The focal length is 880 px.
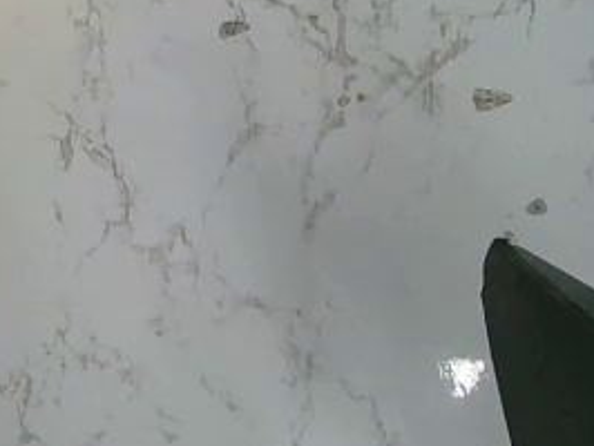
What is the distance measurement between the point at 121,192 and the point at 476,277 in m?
0.119

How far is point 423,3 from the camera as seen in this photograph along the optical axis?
26.2cm

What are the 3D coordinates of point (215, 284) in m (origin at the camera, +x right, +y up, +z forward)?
(-0.026, -0.019, 0.279)

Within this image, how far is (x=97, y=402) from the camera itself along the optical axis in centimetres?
29.0

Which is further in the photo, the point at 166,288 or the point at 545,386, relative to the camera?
the point at 166,288

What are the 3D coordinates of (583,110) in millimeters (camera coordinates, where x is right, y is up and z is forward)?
(79, 32, 246)

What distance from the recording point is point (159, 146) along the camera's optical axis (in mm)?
288

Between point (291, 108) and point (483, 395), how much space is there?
4.02 inches

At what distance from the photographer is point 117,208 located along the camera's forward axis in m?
0.292

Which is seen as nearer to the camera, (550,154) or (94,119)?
(550,154)

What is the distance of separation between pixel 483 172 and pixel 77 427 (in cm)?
15.6

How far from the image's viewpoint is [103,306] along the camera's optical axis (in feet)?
0.955

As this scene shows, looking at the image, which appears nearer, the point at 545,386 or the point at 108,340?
the point at 545,386

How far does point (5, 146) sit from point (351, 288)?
13.7 centimetres

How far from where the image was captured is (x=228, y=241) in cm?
27.8

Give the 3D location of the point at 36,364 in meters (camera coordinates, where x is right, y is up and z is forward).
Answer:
(-0.089, -0.048, 0.298)

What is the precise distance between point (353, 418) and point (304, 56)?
11.1cm

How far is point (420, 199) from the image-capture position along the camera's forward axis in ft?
0.851

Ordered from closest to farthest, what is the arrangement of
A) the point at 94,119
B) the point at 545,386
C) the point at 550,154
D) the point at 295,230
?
the point at 545,386
the point at 550,154
the point at 295,230
the point at 94,119

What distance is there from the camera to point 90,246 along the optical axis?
11.58 inches

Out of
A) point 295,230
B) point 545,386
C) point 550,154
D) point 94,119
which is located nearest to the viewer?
point 545,386

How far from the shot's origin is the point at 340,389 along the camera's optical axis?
10.41 inches

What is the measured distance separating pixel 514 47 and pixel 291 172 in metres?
0.076
